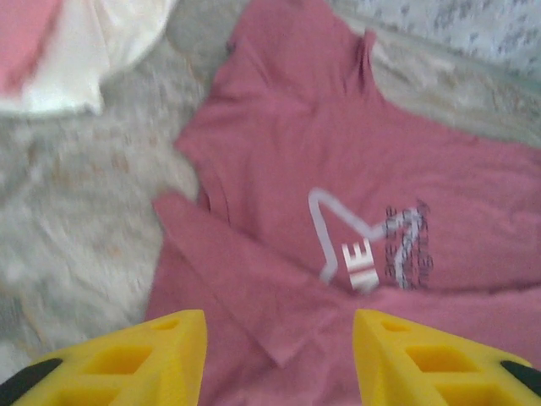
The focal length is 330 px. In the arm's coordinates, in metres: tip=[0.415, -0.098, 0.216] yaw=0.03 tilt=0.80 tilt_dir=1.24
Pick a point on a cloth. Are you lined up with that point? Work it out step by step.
Cloth: pixel (27, 20)
Where the gripper would land if it went straight down: (198, 312)
Gap right in the image ≈ -0.145 m
Gap up in the image ≈ 0.210 m
Image right, in the arm's axes = (cos(yaw), sin(yaw)) = (cos(0.03), sin(0.03)) = (1.000, 0.030)
Image up, in the arm's axes = (-sin(yaw), cos(yaw)) = (-0.030, 1.000)
Move = gap right × image right + gap up × image up = -0.145 × (1.000, 0.030) + 0.210 × (-0.030, 1.000) = (-0.151, 0.206) m
Target = tip + move = (0.415, -0.098) + (-0.151, 0.206) = (0.264, 0.108) m
Length of the move = √((-0.151)² + 0.206²) = 0.255 m
Lined up (within 0.02 m)? 0.255 ≥ 0.02, so no
